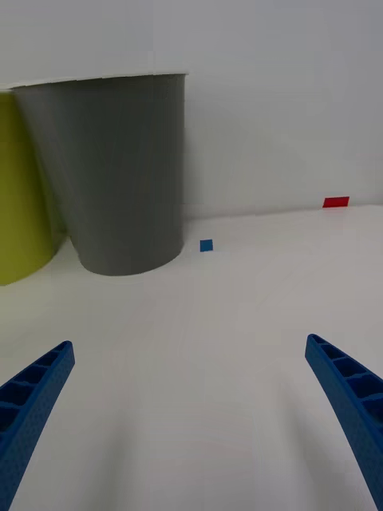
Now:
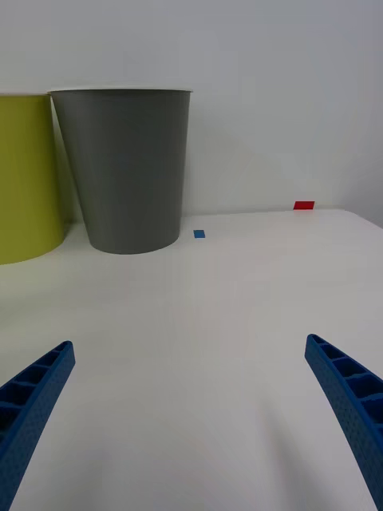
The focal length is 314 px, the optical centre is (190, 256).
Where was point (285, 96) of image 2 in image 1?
[309, 71]
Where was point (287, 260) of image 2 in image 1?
[311, 282]
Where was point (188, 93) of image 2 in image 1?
[183, 76]
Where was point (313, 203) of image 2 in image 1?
[347, 199]
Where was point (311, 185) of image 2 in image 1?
[343, 178]
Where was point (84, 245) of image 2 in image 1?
[74, 263]
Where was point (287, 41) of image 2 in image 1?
out of view
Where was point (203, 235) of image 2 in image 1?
[210, 247]
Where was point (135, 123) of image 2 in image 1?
[113, 121]
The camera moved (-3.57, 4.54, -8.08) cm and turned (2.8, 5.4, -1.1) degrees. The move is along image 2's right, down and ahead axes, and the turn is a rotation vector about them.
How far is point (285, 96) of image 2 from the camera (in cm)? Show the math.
In image 1: (309, 71)
Lens distortion: small
With the camera's turn undone = (309, 71) rotated by (-2.8, -5.4, 1.1) degrees = (277, 98)
Shift in x = 277 - 285 = -8 px, too small to triangulate
Estimated depth ~ 57.1 cm
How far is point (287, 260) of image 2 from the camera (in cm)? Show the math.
In image 1: (311, 282)
Lens distortion: small
With the camera's turn undone = (311, 282) rotated by (-2.8, -5.4, 1.1) degrees = (278, 298)
Shift in y = 298 - 260 = 38 px
Pixels from centre = 298 - 256 = 42 px
Depth = (focal length * move down - pixels from centre * move ahead) / shift = (314 * 4.54 - 42 * (-8.08)) / 38 = (1425.56 - (-339.36)) / 38 = 1764.92 / 38 = 46.4 cm
